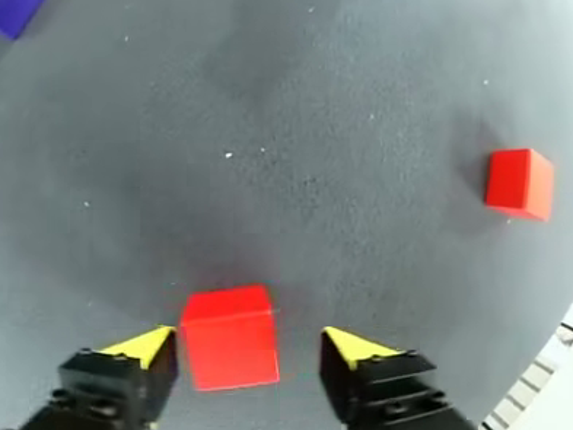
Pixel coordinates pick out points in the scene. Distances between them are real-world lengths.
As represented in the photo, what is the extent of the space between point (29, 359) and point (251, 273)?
13.3 cm

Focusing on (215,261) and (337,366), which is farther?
(215,261)

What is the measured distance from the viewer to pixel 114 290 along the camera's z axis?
0.114 metres

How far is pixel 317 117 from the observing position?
0.401 ft

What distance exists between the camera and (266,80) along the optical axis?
11.7 centimetres

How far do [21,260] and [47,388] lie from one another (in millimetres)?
77

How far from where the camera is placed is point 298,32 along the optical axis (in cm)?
11.8

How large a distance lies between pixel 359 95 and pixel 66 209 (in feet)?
0.448

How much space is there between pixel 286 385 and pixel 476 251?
0.121 m

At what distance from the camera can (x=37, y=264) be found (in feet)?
0.345

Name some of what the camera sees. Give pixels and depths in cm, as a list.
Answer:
- red cube (229, 330): 9.3 cm

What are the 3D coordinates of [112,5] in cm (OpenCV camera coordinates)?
(-7.6, -9.9, 10.0)

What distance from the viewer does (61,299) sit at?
10.9 cm

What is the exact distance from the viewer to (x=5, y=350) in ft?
0.339

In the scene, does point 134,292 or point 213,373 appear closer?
point 213,373

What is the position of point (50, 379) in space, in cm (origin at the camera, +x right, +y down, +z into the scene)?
(-12.3, 9.0, 11.0)

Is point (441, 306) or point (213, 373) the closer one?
point (213, 373)

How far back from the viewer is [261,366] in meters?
0.096
